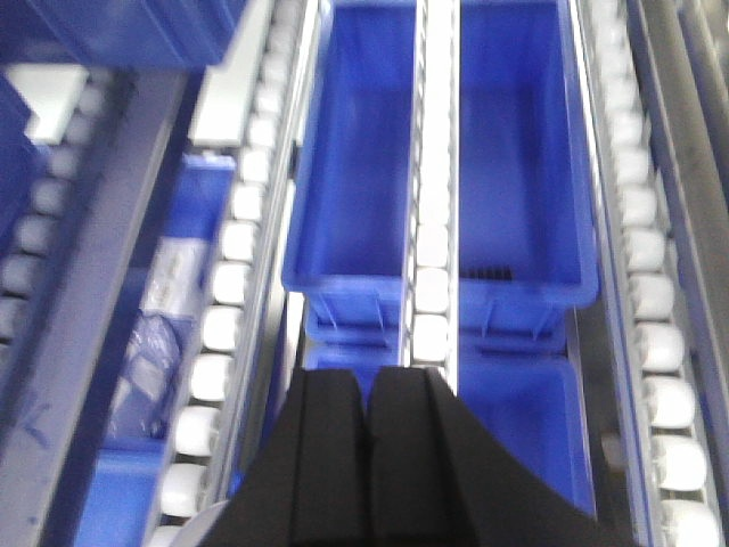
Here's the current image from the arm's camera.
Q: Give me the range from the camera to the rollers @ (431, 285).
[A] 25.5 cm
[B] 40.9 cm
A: [B]
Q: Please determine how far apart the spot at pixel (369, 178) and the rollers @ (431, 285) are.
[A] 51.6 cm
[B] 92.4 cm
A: [A]
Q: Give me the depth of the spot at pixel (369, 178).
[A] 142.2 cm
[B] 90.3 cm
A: [B]
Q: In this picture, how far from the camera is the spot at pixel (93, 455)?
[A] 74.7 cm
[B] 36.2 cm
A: [B]
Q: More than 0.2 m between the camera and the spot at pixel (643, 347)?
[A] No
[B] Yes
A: [B]
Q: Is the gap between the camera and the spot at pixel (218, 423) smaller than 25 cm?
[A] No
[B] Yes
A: [A]
